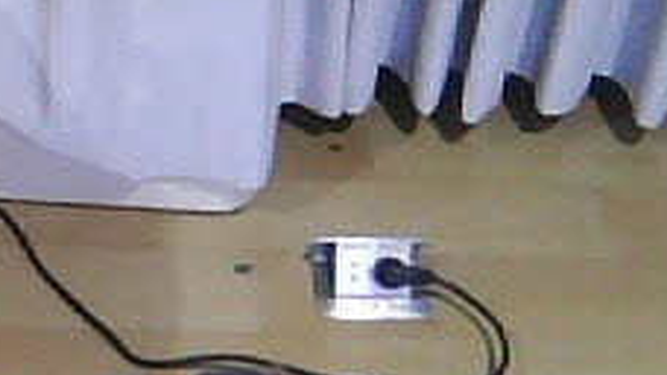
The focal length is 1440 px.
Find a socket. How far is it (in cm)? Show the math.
Pixel: (343, 262)
Opposite edges: (368, 235), (368, 320)
Apparent size = 320 − 235 = 85 px
Actual size ≈ 9.2 cm
Depth = focal length × actual size ÷ apparent size = 1440 × 9.2 ÷ 85 = 155.9 cm
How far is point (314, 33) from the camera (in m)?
1.669
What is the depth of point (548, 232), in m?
1.627
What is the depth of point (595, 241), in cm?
162.0
